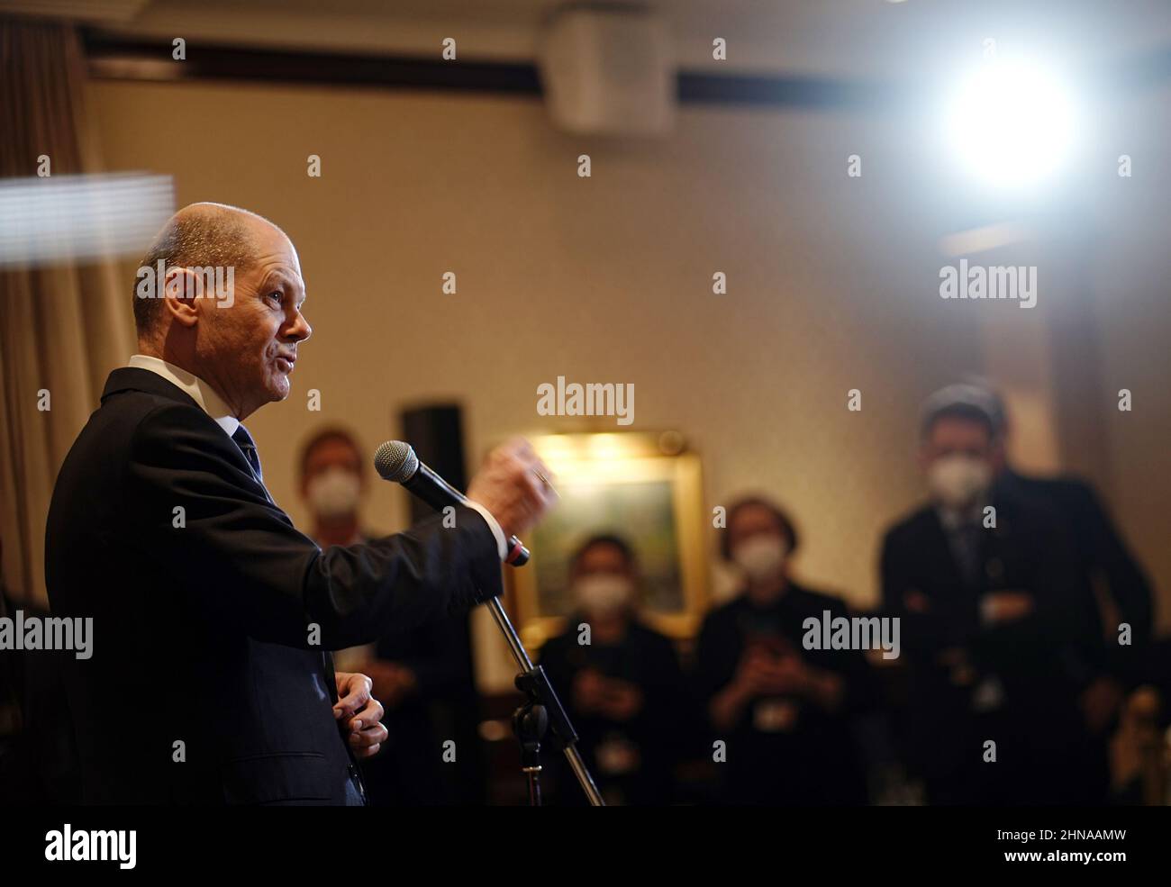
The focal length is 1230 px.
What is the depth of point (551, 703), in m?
1.491
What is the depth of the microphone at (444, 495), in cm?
143.4
